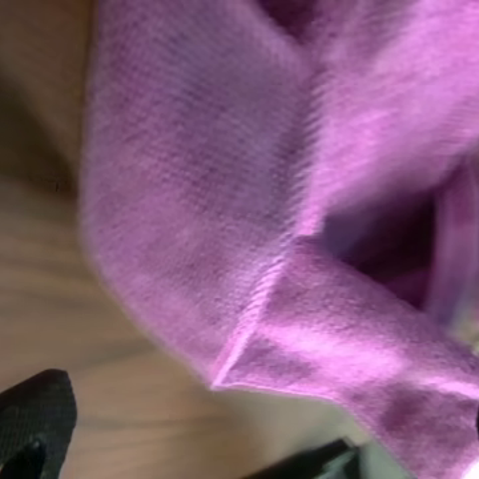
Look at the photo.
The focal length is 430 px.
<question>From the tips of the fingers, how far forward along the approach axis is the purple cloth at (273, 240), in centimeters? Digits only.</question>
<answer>2.5</answer>
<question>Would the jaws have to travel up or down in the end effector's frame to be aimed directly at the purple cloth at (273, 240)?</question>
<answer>up</answer>
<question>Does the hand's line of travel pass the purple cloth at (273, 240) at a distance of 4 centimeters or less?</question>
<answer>yes</answer>
